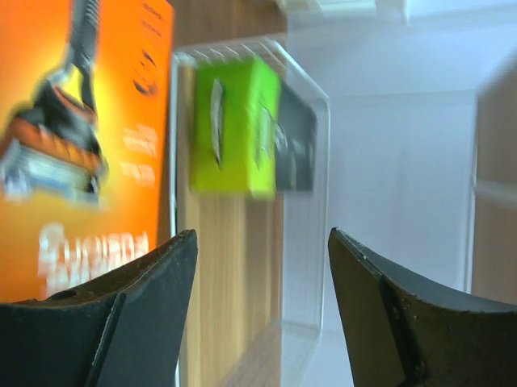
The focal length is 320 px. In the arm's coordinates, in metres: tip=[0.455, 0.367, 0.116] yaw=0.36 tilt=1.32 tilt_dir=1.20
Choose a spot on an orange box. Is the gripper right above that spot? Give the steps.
Orange box: at (85, 64)
Spot straight below the gripper: (124, 226)
Gap right in the picture ~ -0.024 m
Gap up in the picture ~ 0.082 m
Picture right, in the arm's axes = (cos(yaw), sin(yaw)) = (cos(0.36), sin(0.36)) = (0.936, 0.352)
Picture up, in the arm's axes = (-sin(yaw), cos(yaw)) = (-0.352, 0.936)
Move = gap right * picture right + gap up * picture up = -0.024 * (0.936, 0.352) + 0.082 * (-0.352, 0.936) = (-0.051, 0.068) m
Goal = tip + move = (0.455, 0.367) + (-0.051, 0.068) = (0.404, 0.435) m
Distance to move = sqrt((-0.051)**2 + 0.068**2) = 0.085 m
Lined up (within 0.02 m)? 0.085 >= 0.02, so no
